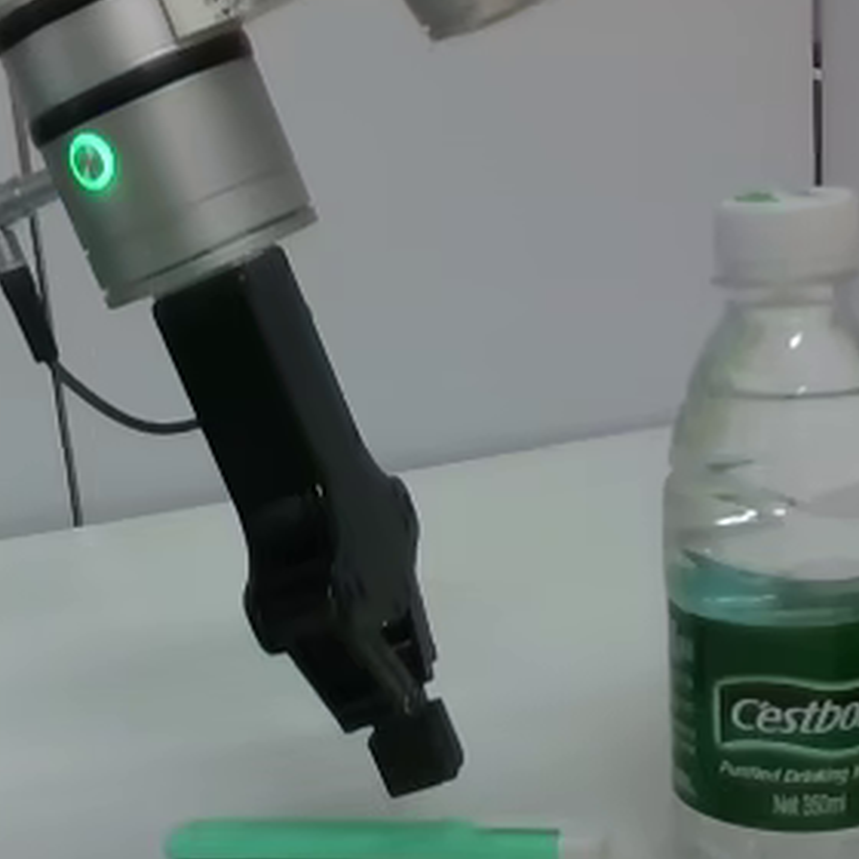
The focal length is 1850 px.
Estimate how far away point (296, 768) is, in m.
0.594
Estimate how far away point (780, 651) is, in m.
0.444
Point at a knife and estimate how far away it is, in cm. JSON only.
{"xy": [381, 845], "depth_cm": 51.7}
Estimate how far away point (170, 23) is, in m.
0.409
